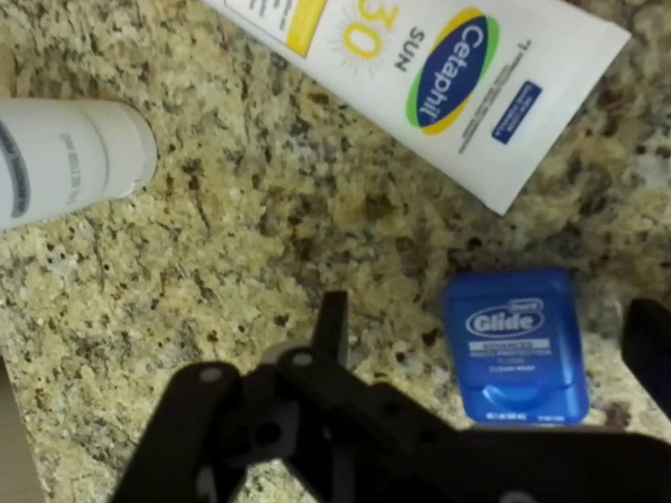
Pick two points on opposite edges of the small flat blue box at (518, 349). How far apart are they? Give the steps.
Real span ≈ 4.0 cm
Edges: (451, 358), (581, 341)
Span in pixels = √((581 − 451)² + (358 − 341)²) = 131 px
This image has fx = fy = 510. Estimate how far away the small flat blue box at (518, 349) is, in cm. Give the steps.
Distance from the camera = focal length × real span ÷ span in pixels = 510 × 4.0 ÷ 131 = 15.6 cm
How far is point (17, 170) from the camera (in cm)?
15.2
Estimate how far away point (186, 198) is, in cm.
20.8
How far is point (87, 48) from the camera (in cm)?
20.2
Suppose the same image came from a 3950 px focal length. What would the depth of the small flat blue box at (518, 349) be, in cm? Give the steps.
Distance from the camera = focal length × real span ÷ span in pixels = 3950 × 4.0 ÷ 131 = 120.6 cm
